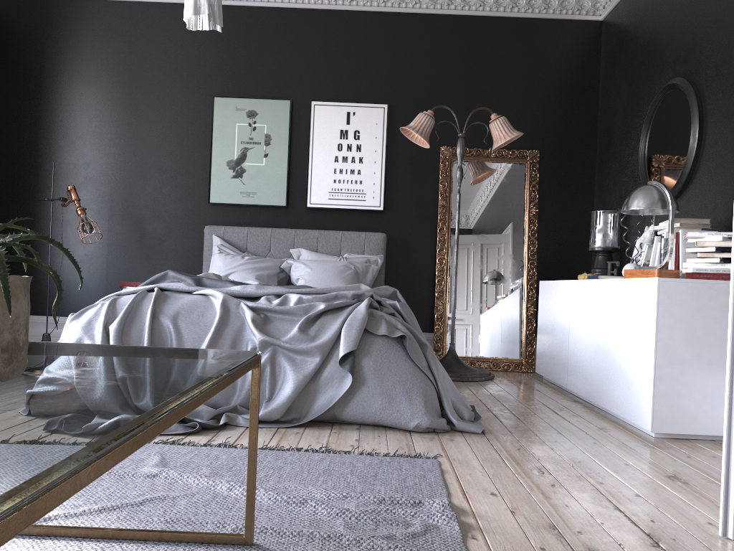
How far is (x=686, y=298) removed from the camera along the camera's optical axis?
344cm

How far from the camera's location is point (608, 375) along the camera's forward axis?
160 inches

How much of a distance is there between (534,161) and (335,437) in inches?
163

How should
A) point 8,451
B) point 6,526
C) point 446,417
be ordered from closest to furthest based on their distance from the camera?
point 6,526, point 8,451, point 446,417

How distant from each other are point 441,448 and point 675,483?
1.02 m

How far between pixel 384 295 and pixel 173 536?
2.49 m

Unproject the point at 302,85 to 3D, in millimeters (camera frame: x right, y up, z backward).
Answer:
(-651, 2037, -6378)

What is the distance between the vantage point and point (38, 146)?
6.39m

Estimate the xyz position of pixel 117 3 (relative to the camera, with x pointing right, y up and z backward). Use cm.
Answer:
(-250, 286, -638)

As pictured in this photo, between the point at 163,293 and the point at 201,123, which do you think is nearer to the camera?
the point at 163,293

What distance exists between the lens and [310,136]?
6.33 m

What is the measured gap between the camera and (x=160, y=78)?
20.9 ft

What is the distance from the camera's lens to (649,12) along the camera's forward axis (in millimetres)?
5264

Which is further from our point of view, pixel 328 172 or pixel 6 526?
pixel 328 172

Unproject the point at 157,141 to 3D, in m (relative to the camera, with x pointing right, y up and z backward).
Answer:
(-2.11, 1.47, -6.39)

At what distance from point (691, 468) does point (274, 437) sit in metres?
1.97

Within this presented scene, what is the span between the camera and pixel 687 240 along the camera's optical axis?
12.5 feet

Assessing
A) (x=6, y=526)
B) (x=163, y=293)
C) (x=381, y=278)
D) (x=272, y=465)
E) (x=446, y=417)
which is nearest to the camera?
(x=6, y=526)

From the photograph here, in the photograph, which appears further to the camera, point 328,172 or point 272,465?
point 328,172

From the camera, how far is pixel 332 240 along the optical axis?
6215 millimetres

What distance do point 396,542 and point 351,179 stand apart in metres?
4.83

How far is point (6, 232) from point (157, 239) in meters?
1.53

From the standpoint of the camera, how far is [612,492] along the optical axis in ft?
8.21
